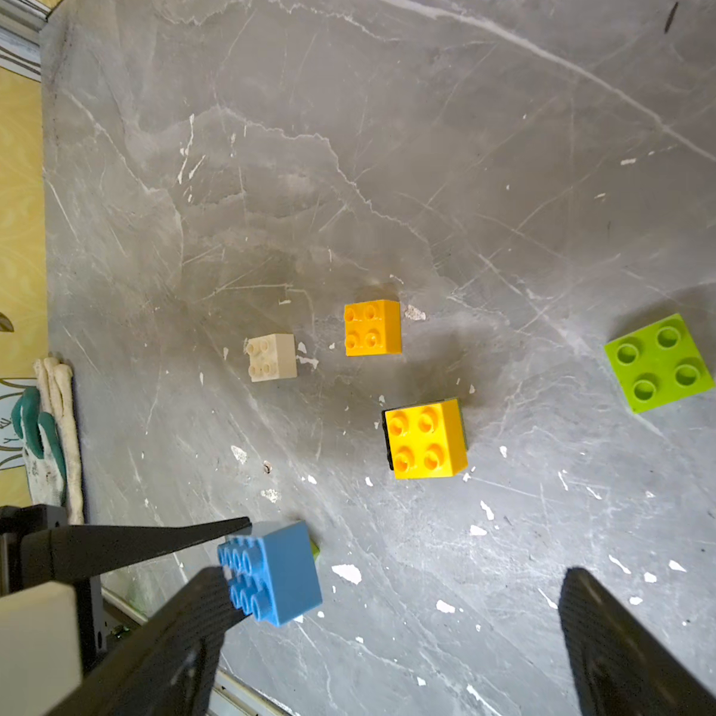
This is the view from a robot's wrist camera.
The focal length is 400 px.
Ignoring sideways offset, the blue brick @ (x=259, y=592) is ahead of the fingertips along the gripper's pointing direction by 0.047 meters.
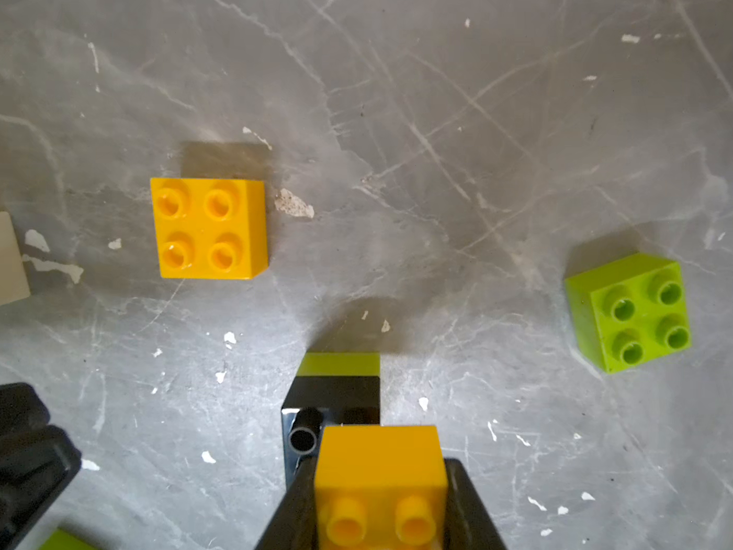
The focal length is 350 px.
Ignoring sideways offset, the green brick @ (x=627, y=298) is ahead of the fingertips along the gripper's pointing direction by 0.044 meters.
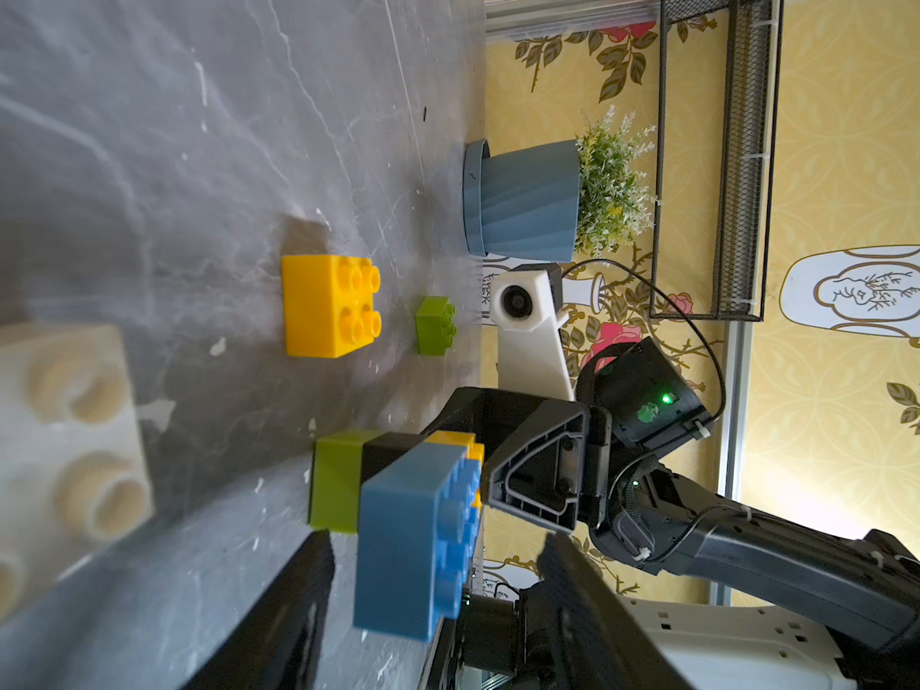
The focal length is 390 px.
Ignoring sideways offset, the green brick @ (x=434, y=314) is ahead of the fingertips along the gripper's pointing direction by 0.188 meters.
